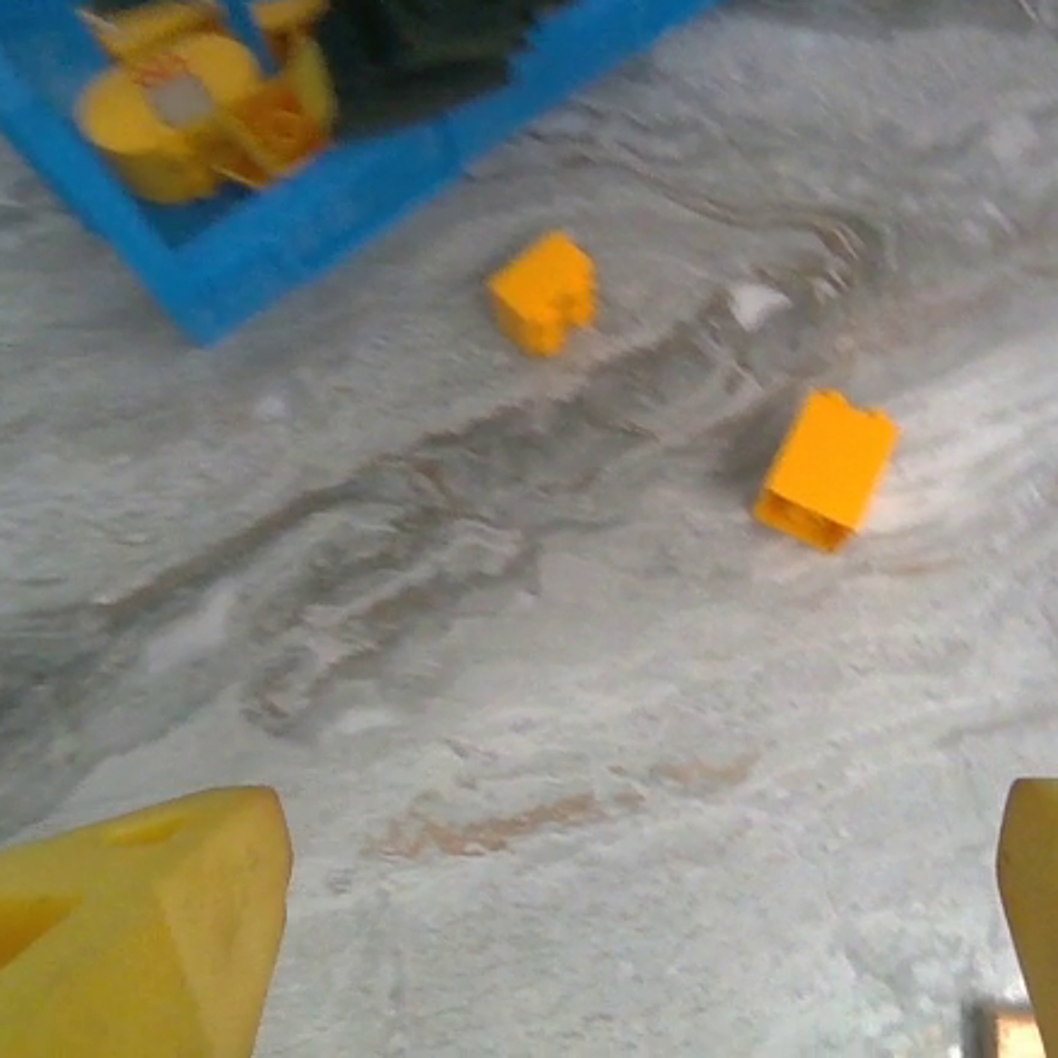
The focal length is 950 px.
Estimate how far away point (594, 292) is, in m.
0.35
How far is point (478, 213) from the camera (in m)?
0.36
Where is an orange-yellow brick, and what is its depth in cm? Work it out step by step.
Position in the image: (543, 292)
Edges: (504, 329), (592, 261)
Size in the image = √((592 - 504)² + (329 - 261)²) = 111 px
Actual size ≈ 3.9 cm
Distance = focal length × actual size / size in the image = 950 × 3.9 / 111 = 33.4 cm
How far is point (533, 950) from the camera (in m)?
0.28
